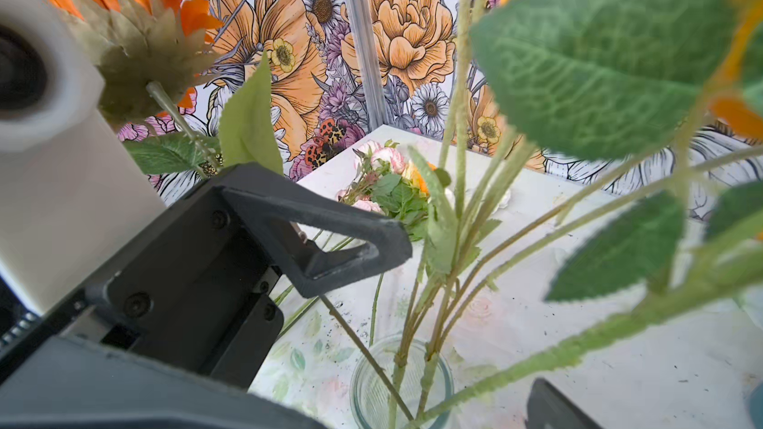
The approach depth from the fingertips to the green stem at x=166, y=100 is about 9 centimetres.
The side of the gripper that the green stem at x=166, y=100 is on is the left.
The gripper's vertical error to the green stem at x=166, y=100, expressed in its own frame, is 7 centimetres up.
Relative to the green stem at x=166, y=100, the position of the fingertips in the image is lower.
